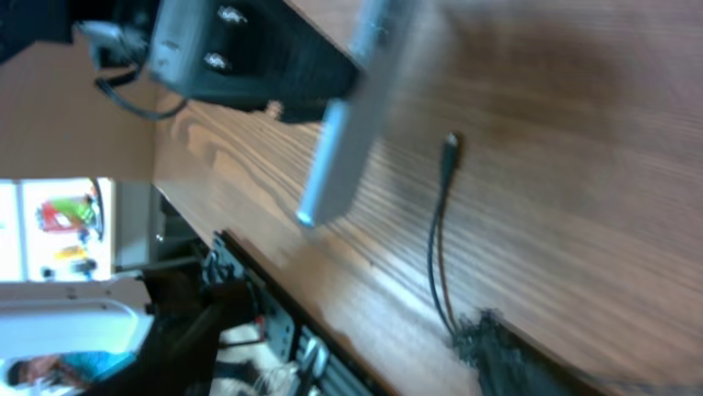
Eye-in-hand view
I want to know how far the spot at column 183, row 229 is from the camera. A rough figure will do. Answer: 89 in.
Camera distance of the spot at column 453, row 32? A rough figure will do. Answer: 11 in.
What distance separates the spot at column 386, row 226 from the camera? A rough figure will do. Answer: 13 in.
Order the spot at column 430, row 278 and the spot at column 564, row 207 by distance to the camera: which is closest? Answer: The spot at column 564, row 207.
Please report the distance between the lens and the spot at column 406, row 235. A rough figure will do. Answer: 12 in.
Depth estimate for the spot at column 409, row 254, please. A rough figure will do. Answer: 12 in.
